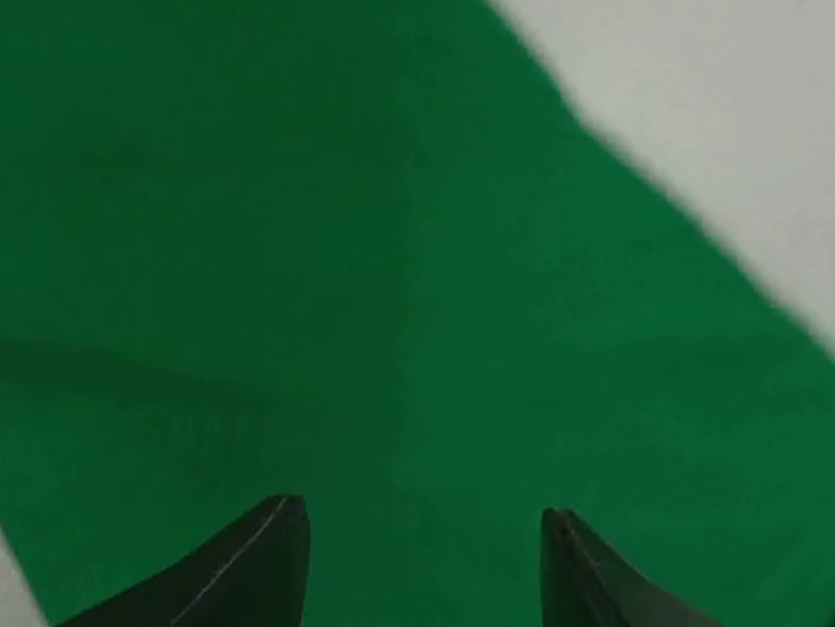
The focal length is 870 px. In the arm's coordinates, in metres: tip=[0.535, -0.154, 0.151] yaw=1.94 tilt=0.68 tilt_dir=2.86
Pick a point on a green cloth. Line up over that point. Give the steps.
Green cloth: at (240, 216)
Where the gripper would land: (256, 354)
Offset right in the image ≈ -0.002 m
Offset up in the image ≈ 0.038 m
Image right, in the arm's axes = (cos(yaw), sin(yaw)) = (cos(1.94), sin(1.94)) = (-0.361, 0.933)
Image up, in the arm's axes = (-sin(yaw), cos(yaw)) = (-0.933, -0.361)
Move = offset right · image right + offset up · image up = -0.002 · (-0.361, 0.933) + 0.038 · (-0.933, -0.361) = (-0.035, -0.016) m
Target = tip + move = (0.535, -0.154) + (-0.035, -0.016) = (0.500, -0.170) m
Length of the move = √((-0.035)² + (-0.016)²) = 0.038 m
Lined up before moving (within 0.02 m)? 0.038 ≥ 0.02, so no
